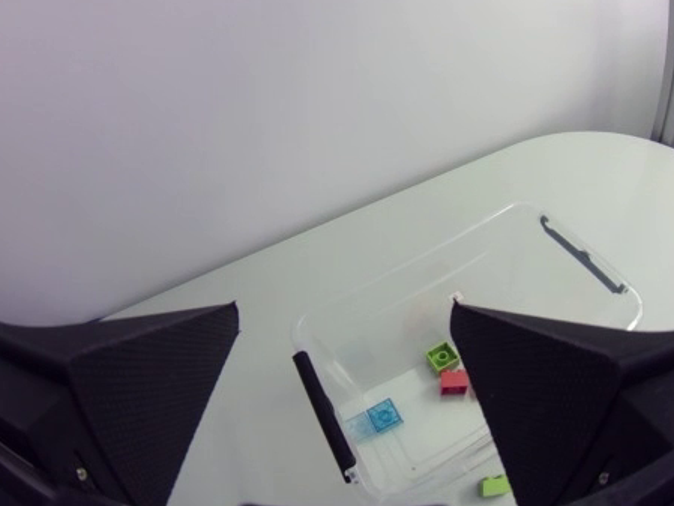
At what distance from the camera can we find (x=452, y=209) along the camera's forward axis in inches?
23.24

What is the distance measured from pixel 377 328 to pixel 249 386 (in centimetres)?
23.3

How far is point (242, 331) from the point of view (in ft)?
1.718

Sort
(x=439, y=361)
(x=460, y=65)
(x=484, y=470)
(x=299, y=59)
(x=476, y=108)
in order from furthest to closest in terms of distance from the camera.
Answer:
(x=476, y=108) → (x=460, y=65) → (x=299, y=59) → (x=439, y=361) → (x=484, y=470)

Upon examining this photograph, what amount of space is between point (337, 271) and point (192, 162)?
0.295m

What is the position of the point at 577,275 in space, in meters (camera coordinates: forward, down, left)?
(0.285, 0.028, -0.244)

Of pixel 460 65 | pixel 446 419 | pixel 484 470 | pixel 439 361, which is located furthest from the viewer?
pixel 460 65

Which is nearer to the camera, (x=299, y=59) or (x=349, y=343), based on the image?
(x=349, y=343)

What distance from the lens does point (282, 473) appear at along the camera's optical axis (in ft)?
1.171

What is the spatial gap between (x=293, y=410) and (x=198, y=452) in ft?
0.514

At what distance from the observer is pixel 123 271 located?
575 millimetres

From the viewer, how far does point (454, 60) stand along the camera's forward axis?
515mm

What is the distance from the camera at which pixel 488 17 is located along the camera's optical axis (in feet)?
1.540

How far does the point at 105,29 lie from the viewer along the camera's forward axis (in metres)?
0.307

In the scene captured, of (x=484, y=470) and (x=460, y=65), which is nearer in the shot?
(x=484, y=470)

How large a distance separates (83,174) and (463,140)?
2.350 ft

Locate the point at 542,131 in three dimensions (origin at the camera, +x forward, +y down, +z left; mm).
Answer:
(704, -296, -519)

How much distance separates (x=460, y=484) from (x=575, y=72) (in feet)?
2.961

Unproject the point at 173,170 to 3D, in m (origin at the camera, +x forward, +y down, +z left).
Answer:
(0.489, -0.128, 0.263)

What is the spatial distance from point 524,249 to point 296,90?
39.1 centimetres

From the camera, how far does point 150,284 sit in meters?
0.617

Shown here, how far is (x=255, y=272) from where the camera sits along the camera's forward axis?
0.607 m

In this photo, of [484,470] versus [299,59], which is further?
[299,59]
